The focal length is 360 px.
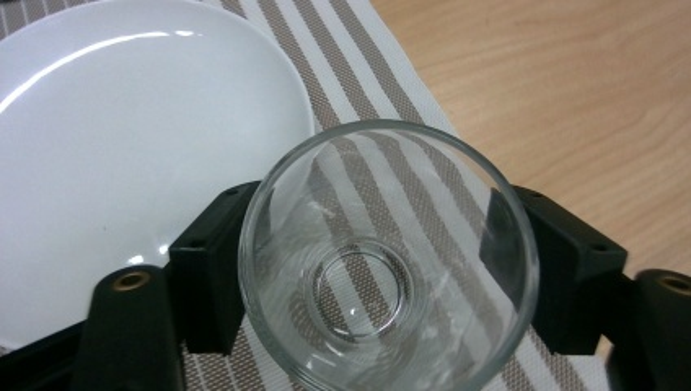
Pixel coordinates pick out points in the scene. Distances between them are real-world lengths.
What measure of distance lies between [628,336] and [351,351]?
0.111 metres

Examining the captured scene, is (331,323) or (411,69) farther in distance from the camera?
(411,69)

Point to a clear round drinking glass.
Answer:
[388,259]

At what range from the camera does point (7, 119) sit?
195 mm

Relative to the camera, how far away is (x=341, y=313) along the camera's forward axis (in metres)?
0.165

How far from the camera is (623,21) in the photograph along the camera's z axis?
0.250 metres

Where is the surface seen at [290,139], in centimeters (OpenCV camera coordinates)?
(-2.9, -3.0, 18.9)

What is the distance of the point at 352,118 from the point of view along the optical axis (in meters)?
0.213

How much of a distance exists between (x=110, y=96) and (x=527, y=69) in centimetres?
26.0

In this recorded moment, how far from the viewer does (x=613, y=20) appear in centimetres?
25.0

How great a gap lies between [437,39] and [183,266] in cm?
22.6

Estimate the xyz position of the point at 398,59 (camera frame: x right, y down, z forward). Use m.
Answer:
(0.034, -0.089, 0.230)

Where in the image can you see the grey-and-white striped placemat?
(367, 62)

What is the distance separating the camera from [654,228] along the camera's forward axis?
0.197 metres

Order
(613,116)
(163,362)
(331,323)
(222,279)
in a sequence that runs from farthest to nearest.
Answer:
(613,116) → (331,323) → (222,279) → (163,362)

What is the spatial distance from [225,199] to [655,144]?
25.6cm

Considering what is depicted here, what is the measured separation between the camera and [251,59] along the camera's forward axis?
8.19 inches

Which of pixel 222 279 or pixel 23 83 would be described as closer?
pixel 222 279

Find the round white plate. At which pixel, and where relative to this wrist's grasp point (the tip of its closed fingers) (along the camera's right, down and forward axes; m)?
(123, 147), offset (-0.134, -0.035, 0.083)

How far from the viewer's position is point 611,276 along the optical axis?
0.231 ft
